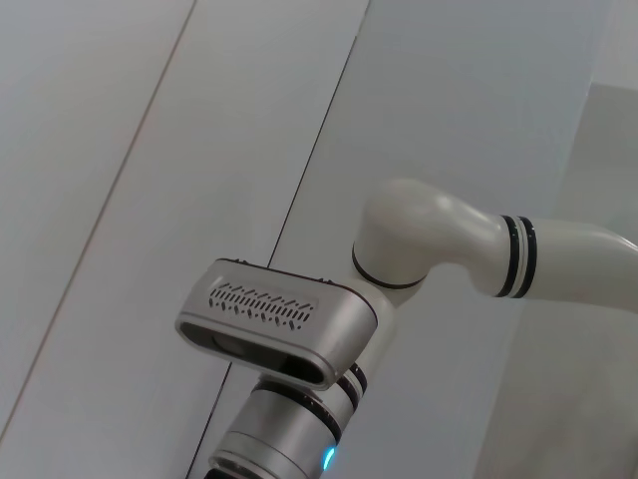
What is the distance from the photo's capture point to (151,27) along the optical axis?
599 millimetres

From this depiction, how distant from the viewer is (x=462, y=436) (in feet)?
2.719

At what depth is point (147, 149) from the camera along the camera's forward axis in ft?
2.102

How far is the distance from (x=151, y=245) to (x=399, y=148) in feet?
1.447

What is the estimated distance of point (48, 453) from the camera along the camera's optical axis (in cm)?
63.3

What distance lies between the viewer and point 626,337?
162.4 cm

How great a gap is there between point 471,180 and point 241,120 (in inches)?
14.20

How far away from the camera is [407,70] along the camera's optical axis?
0.983 m

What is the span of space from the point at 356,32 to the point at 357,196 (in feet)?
0.921

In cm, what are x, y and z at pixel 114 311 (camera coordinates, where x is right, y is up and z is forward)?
(-21.6, -7.5, 66.5)

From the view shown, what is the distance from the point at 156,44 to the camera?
0.610 meters

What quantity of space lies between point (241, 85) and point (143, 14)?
193 millimetres

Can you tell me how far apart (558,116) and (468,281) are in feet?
0.941

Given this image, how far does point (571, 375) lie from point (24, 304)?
145.4cm

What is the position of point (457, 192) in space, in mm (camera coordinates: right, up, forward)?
(217, 76, 916)

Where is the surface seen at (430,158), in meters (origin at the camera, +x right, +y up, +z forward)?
(0.181, 0.130, 0.938)

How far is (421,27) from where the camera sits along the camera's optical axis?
998mm

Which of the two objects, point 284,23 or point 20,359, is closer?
point 20,359

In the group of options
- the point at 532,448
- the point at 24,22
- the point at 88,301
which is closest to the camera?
the point at 24,22

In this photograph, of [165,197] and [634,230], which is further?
[634,230]

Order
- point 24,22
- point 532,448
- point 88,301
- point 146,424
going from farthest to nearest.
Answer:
point 532,448, point 146,424, point 88,301, point 24,22

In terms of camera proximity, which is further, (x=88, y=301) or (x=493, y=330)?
(x=493, y=330)

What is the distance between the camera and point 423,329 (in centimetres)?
87.7
